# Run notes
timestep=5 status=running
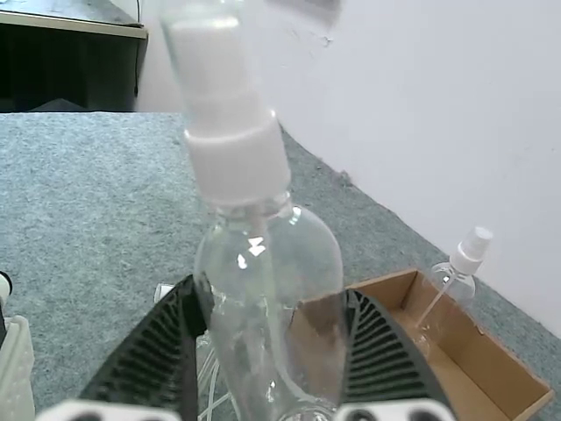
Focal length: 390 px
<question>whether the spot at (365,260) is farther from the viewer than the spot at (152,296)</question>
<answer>Yes.</answer>
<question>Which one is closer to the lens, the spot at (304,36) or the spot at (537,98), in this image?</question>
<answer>spot at (537,98)</answer>
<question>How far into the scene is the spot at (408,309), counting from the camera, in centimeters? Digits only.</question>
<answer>41.8</answer>
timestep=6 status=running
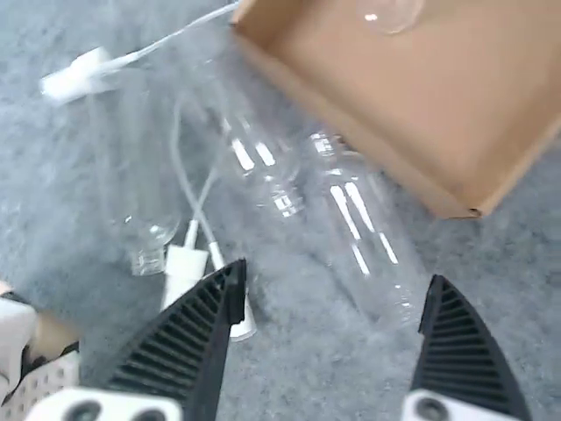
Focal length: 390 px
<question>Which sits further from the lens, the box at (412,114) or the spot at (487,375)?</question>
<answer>box at (412,114)</answer>
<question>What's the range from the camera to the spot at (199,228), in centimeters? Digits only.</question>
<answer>24.2</answer>
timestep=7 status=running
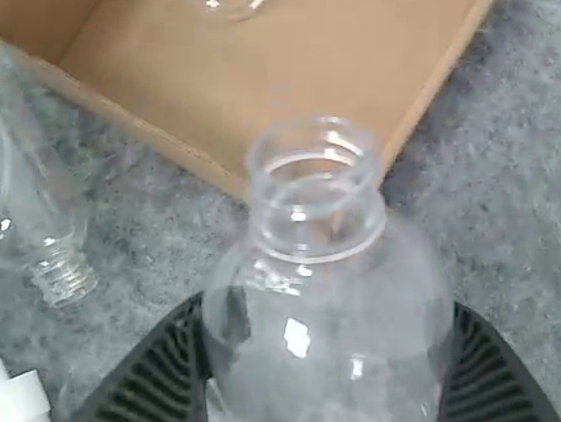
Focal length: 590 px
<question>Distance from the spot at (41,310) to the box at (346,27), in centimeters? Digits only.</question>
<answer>18.0</answer>
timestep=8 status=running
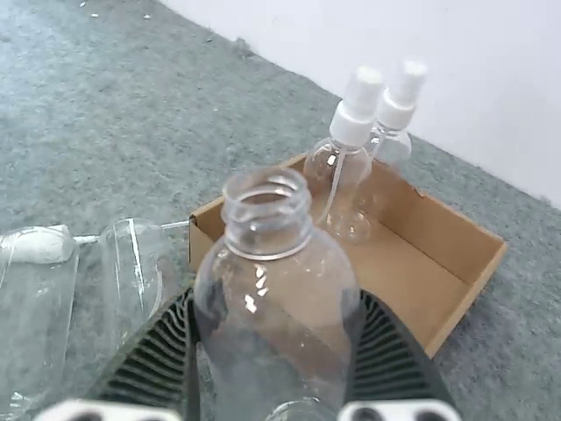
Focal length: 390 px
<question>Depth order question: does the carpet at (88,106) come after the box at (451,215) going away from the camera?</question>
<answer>Yes.</answer>
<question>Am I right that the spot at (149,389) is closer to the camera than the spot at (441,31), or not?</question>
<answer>Yes.</answer>
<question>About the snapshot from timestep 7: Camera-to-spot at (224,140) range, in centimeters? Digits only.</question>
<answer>26.6</answer>
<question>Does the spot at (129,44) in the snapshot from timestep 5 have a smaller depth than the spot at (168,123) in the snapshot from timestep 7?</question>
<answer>No.</answer>
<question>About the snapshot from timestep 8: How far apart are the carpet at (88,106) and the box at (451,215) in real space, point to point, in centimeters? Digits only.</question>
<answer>34.0</answer>
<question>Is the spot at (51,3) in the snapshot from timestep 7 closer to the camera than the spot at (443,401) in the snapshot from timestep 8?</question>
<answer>No.</answer>
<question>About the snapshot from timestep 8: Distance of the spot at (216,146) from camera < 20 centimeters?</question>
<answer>No.</answer>
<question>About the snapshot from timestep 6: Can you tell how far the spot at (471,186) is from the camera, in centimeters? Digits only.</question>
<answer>21.9</answer>
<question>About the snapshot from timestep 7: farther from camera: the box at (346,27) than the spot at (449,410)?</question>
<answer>Yes.</answer>
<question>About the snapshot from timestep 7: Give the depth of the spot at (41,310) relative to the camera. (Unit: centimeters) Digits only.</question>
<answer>25.1</answer>
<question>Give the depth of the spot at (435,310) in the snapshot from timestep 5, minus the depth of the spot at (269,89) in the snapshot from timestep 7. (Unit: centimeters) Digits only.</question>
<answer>11.9</answer>
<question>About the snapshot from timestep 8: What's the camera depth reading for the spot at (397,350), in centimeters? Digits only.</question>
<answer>9.2</answer>
